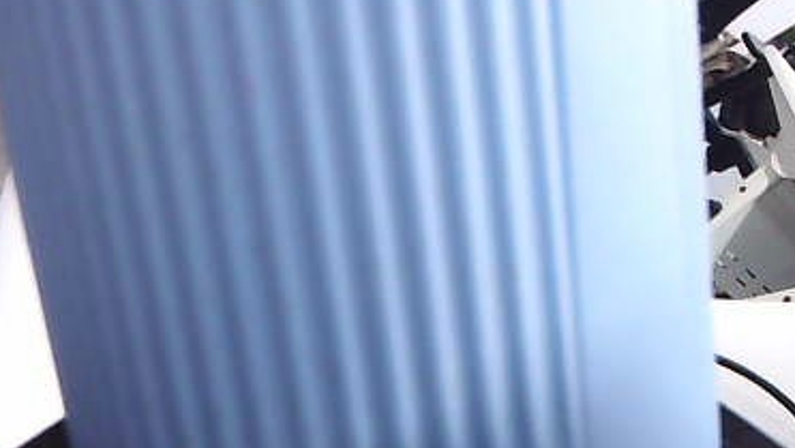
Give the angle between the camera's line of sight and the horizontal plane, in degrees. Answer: 30°
